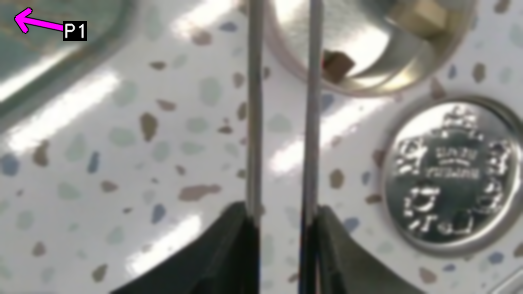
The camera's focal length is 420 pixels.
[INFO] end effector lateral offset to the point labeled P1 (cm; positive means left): +17.4
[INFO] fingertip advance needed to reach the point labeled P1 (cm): 15.4
